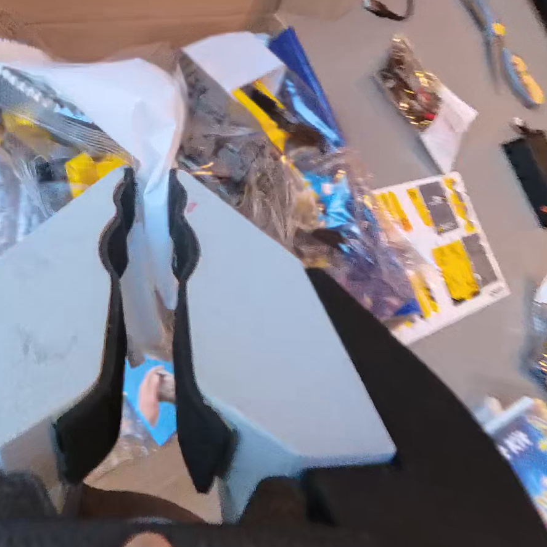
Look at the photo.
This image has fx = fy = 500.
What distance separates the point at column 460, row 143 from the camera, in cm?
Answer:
58.6cm
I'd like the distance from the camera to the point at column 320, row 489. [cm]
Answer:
6.7cm
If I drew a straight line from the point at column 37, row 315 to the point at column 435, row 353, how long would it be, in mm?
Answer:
429mm
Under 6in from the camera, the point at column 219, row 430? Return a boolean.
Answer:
true
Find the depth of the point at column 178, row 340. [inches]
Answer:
3.1in
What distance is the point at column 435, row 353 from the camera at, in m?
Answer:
0.470m
